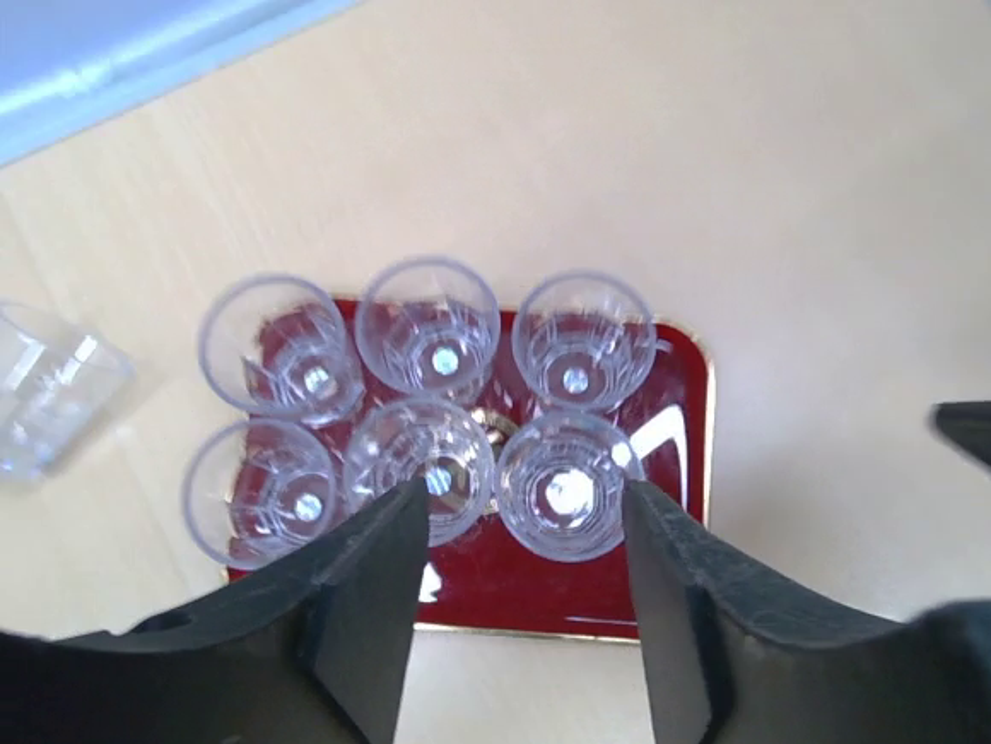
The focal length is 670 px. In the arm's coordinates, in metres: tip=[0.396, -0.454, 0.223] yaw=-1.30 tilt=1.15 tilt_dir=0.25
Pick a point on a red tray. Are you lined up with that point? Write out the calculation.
Red tray: pixel (491, 582)
Going straight down, the gripper lands at: (526, 553)
Gap right in the picture ≈ -0.017 m
Gap up in the picture ≈ -0.014 m
Picture right, in the arm's axes = (cos(yaw), sin(yaw)) = (cos(-1.30), sin(-1.30)) = (0.267, -0.964)
Picture up, in the arm's axes = (-sin(yaw), cos(yaw)) = (0.964, 0.267)
Move = gap right × picture right + gap up × picture up = -0.017 × (0.267, -0.964) + (-0.014) × (0.964, 0.267) = (-0.018, 0.013) m
New position = tip + move = (0.396, -0.454) + (-0.018, 0.013) = (0.378, -0.441) m
Length of the move = √((-0.018)² + 0.013²) = 0.022 m
Lined up (within 0.02 m)? 0.022 ≥ 0.02, so no
